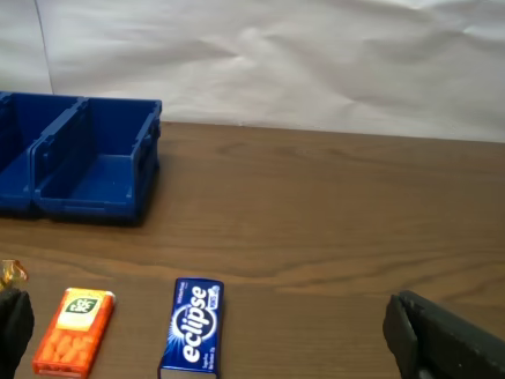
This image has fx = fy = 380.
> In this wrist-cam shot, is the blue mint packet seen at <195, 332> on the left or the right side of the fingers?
Left, I think.
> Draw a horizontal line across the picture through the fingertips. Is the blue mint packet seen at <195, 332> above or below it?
The blue mint packet seen at <195, 332> appears below the fingertips in the picture.
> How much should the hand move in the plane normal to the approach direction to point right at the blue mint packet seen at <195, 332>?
It's 0.5 in left and 5.6 in down in the gripper's frame.
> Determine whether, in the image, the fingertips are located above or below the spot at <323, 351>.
The fingertips appear above the spot at <323, 351> in the image.
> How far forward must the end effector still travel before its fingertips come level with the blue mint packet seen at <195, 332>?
4.0 in forward.
